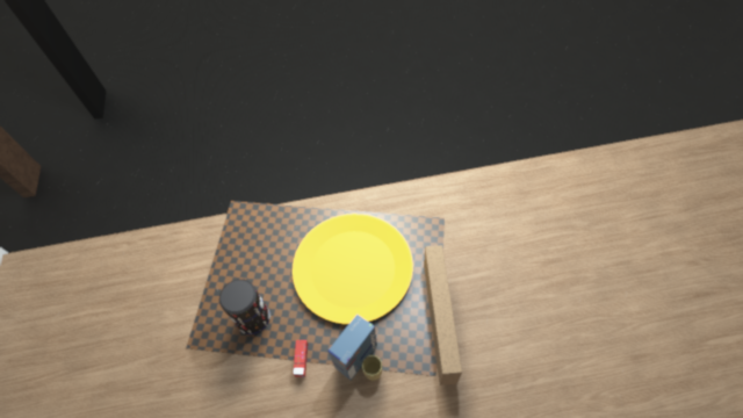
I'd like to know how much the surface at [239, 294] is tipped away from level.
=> 0 deg
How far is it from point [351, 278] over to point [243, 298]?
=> 0.230 m
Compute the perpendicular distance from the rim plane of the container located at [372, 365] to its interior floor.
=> 0.039 m
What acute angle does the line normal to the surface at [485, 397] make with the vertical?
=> 0 deg
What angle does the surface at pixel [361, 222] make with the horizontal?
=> 21 deg
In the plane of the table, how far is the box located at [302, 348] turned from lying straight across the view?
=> 90 deg
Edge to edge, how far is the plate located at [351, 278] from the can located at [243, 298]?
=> 0.064 m
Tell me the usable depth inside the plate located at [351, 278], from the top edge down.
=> 0.013 m
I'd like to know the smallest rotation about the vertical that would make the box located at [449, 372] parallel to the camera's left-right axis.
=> 86 deg
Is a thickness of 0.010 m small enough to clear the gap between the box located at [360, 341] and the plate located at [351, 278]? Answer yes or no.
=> yes
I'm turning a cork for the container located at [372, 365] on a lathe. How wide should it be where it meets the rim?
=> 0.033 m
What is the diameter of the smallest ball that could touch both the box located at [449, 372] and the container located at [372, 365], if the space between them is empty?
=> 0.099 m
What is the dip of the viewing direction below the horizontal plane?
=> 59 deg
